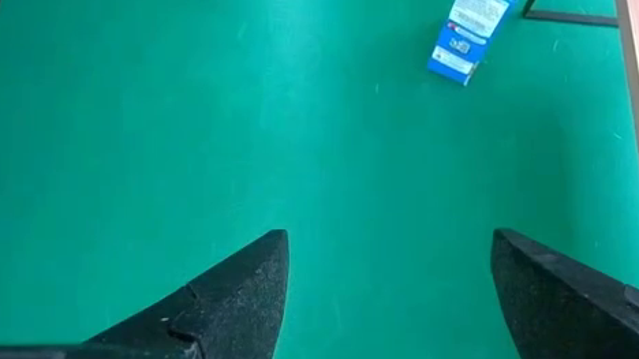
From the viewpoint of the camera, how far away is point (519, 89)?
41.0 centimetres

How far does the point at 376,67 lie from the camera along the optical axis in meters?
0.419

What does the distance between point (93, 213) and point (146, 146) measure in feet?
0.226

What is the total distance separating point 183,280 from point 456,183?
0.240 metres

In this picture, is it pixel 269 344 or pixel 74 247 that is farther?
pixel 74 247

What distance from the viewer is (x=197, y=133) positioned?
1.312 ft

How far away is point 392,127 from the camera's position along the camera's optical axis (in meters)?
0.399

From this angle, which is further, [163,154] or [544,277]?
[163,154]

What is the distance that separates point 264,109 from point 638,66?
0.944ft

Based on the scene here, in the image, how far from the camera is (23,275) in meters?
0.364

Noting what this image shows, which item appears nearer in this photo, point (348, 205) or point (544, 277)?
point (544, 277)

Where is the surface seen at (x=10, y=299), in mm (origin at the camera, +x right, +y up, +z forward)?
(-234, -91, 358)

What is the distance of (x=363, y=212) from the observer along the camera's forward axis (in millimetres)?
374

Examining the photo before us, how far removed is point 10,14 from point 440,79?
0.410 m

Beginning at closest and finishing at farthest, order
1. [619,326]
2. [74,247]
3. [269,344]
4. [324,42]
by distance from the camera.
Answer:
1. [619,326]
2. [269,344]
3. [74,247]
4. [324,42]

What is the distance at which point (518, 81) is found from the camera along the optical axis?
1.355ft

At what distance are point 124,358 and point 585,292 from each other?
2.64 inches

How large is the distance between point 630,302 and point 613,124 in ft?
1.348

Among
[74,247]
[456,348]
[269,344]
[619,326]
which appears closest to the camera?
[619,326]

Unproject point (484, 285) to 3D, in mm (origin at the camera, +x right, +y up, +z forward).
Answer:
(135, -87, 352)

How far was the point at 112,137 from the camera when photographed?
40.0 centimetres

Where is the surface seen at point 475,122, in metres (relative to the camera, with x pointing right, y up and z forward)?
(0.145, 0.053, 0.400)

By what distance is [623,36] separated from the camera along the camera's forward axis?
0.266 meters
